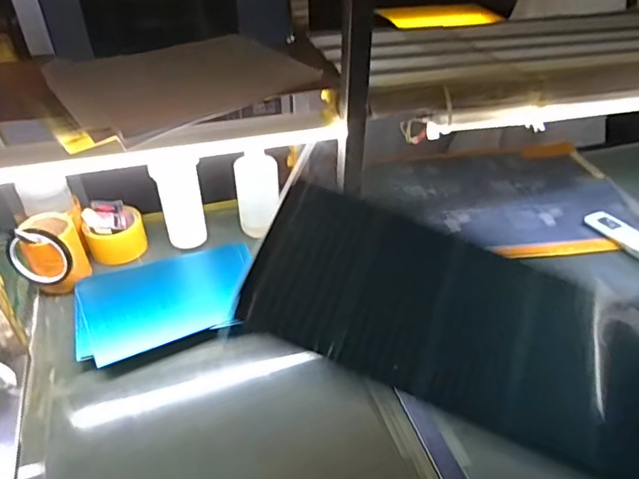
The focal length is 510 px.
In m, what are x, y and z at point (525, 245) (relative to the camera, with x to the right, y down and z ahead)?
(0.404, 0.013, 0.991)

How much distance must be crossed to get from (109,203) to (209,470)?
1.655ft

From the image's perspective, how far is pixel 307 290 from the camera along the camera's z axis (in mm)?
351

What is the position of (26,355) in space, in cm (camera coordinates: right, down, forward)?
(-40.8, 16.4, 72.2)

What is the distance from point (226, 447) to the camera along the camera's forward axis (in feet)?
1.986

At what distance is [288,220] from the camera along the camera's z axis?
0.373 metres

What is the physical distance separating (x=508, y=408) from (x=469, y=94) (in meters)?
0.515

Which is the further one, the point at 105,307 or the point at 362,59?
the point at 105,307

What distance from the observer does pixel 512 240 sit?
1009 mm

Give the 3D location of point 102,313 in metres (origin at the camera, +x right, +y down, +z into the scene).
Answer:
(-0.322, 0.112, 0.770)

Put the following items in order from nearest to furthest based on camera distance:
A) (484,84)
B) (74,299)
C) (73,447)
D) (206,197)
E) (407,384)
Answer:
(407,384) → (73,447) → (484,84) → (74,299) → (206,197)

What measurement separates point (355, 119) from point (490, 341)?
41.8cm

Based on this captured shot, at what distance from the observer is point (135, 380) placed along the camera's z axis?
68.6cm

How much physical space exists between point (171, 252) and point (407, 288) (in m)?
0.688

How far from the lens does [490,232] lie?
3.338 feet

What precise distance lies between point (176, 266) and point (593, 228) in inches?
32.02

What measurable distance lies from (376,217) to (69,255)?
588 mm

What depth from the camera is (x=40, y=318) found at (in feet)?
2.591

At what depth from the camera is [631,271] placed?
934 millimetres

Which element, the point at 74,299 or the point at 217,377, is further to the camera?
the point at 74,299

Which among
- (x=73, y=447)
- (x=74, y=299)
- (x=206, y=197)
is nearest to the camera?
(x=73, y=447)

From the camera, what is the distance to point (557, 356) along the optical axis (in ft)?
1.177

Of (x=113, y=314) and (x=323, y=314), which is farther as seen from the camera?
(x=113, y=314)
